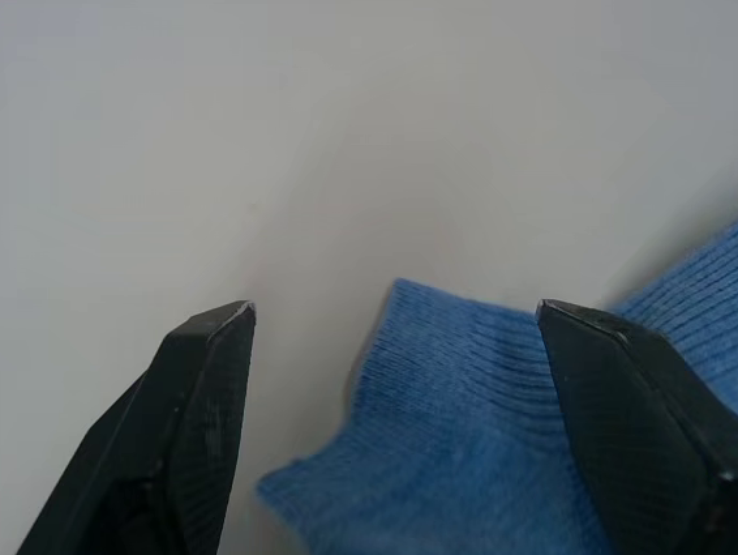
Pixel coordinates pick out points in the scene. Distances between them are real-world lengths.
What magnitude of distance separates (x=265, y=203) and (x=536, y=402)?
8.5 centimetres

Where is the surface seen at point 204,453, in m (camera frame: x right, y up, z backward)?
(-0.021, -0.023, -0.066)

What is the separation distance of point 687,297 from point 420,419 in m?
0.066

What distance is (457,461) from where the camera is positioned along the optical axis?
95mm

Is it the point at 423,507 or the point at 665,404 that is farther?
the point at 423,507

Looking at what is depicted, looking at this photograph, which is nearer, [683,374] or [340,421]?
[683,374]

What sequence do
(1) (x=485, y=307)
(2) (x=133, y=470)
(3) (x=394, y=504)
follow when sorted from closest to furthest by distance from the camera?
(2) (x=133, y=470) < (3) (x=394, y=504) < (1) (x=485, y=307)

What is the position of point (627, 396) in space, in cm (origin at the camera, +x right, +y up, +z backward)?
(3.4, -1.6, -6.9)

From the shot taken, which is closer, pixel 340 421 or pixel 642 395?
pixel 642 395

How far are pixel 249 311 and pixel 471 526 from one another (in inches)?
2.28

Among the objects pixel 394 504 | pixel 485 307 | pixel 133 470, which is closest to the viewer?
pixel 133 470

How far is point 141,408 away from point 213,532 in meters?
0.021

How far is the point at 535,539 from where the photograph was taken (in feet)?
0.320

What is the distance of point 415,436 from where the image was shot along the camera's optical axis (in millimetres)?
101

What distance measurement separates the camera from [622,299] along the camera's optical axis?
0.124 meters

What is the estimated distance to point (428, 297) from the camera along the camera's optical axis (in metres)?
0.121

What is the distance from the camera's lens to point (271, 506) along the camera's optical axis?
0.095 metres

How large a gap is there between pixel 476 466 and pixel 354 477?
2.3cm

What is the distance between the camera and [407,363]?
0.374ft

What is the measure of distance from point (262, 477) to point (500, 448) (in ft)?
0.147

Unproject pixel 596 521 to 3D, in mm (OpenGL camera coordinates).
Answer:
(43, -46, -99)

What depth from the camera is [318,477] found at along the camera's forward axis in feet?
0.327

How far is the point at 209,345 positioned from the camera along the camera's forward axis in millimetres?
71
